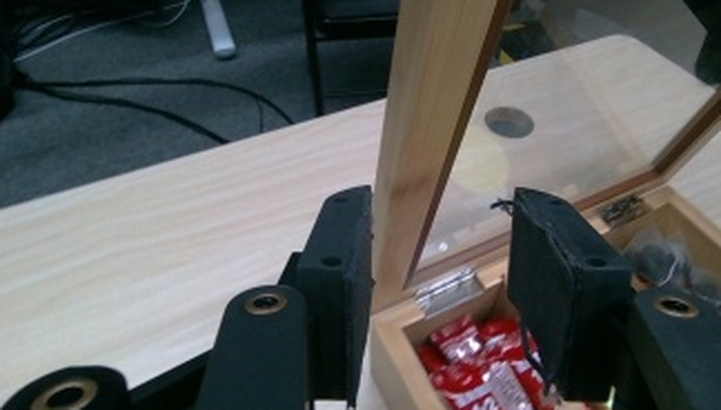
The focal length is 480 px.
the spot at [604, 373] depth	7.4 cm
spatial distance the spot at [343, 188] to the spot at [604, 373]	35.5 cm
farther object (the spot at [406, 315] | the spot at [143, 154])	The spot at [143, 154]
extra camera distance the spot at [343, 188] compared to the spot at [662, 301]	35.7 cm
